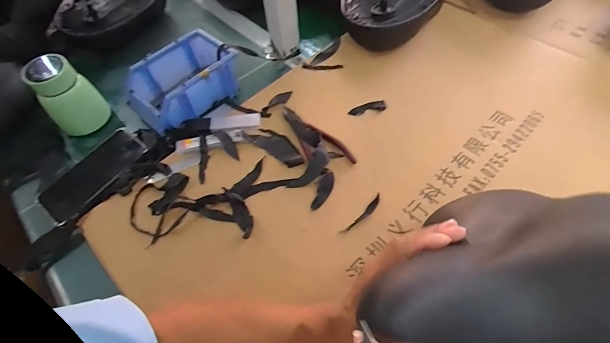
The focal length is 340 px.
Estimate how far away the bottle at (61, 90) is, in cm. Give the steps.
Edge pixels: (33, 58), (97, 130)
True size across the line of sight ≈ 15.7 cm
Size in pixels = sqrt((97 - 33)^2 + (130 - 58)^2) = 96 px
Distance from the camera = focal length * true size / size in pixels = 340 * 15.7 / 96 = 55.6 cm
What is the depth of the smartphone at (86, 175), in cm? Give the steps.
Edge pixels: (48, 213), (138, 138)
True size across the line of sight ≈ 18.1 cm
Size in pixels = sqrt((138 - 48)^2 + (213 - 138)^2) = 117 px
Distance from the camera = focal length * true size / size in pixels = 340 * 18.1 / 117 = 52.6 cm
